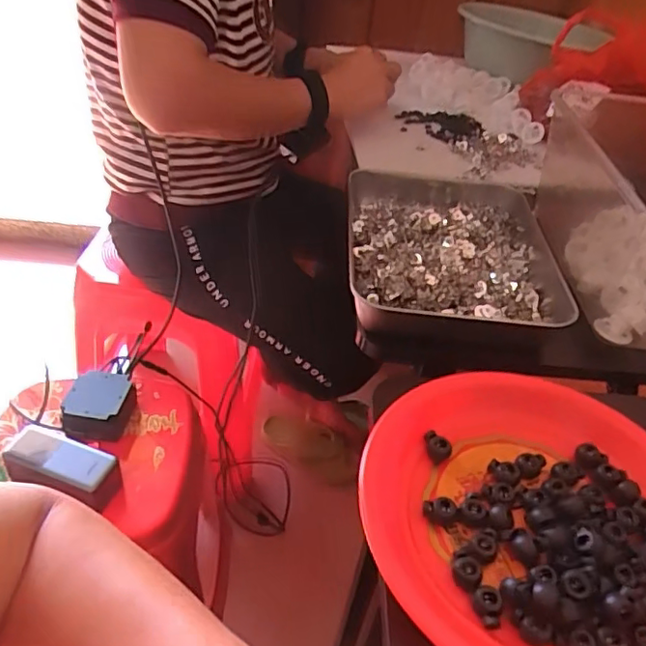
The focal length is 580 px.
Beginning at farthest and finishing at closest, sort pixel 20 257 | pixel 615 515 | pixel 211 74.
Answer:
1. pixel 20 257
2. pixel 211 74
3. pixel 615 515

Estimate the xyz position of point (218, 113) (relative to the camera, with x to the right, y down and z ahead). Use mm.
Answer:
(-124, -248, 693)

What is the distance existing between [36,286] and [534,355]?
1.567 m

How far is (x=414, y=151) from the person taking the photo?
0.808 meters

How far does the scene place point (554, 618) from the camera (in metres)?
0.323

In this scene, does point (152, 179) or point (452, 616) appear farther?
point (152, 179)

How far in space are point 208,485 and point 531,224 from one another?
80.6 cm

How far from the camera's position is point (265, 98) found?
697mm

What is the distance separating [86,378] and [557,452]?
0.617 metres

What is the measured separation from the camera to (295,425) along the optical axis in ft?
4.419

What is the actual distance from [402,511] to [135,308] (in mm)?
693

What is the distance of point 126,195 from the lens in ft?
2.765

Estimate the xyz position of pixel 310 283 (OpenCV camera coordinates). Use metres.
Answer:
(-0.024, -0.074, 1.095)

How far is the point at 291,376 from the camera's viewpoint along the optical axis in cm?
91.5

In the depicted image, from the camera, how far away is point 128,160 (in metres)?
0.820

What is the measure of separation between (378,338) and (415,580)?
0.214 m

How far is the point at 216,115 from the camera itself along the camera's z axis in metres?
0.695

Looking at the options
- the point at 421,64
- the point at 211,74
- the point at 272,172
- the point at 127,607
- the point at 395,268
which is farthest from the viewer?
the point at 421,64

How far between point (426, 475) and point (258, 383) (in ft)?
3.083

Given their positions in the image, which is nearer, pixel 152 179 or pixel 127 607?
pixel 127 607

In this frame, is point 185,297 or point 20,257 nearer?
point 185,297

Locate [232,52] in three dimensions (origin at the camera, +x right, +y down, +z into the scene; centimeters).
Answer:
(-11.5, -34.4, 74.2)

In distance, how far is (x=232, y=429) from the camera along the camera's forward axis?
53.01 inches
